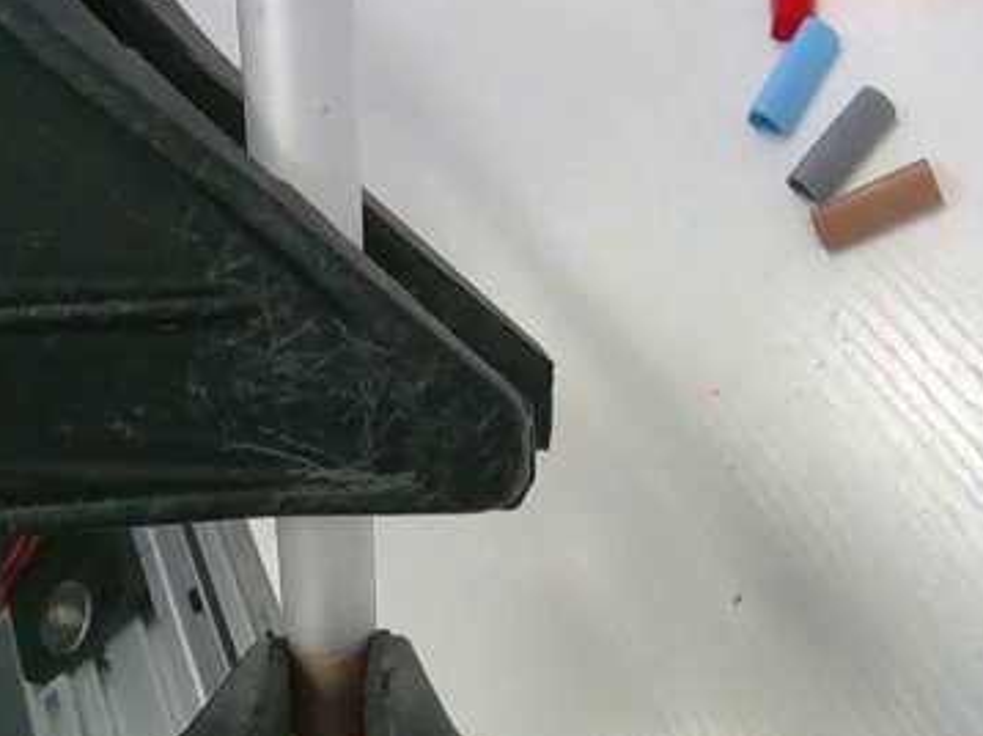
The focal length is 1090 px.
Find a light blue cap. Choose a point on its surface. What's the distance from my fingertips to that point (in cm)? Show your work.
Where the fingertips would meet: at (334, 661), depth ≈ 14.9 cm
Light blue cap: at (811, 53), depth ≈ 29.9 cm
Ahead = object depth - fingertip depth = 29.9 - 14.9 = 15.0 cm
Right of the fingertips ≈ 12.7 cm
Down from the fingertips ≈ -14.9 cm
Distance = √(ahead² + right² + down²) = √(15.0² + 12.7² + (-14.9)²) = 24.7 cm
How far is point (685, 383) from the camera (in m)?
0.306
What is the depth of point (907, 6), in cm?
29.3
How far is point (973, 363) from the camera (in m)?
0.259
